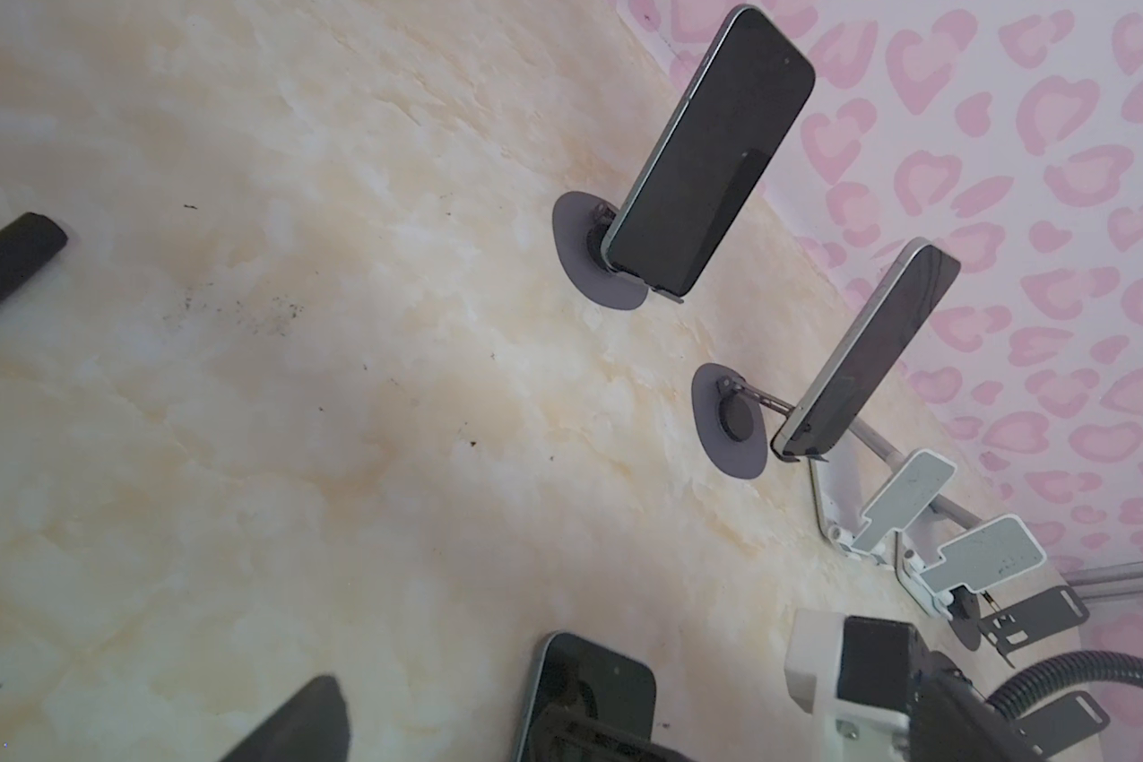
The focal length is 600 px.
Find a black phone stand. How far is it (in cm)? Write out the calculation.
Pixel: (586, 213)
Edges: (570, 192), (617, 309)
Size in pixels = √((617 - 570)² + (309 - 192)²) = 126 px
Actual size ≈ 8.2 cm
Depth = focal length · actual size / size in pixels = 600 · 8.2 / 126 = 39.0 cm
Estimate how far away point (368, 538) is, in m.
0.249
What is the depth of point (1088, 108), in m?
0.519
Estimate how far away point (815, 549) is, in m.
0.464
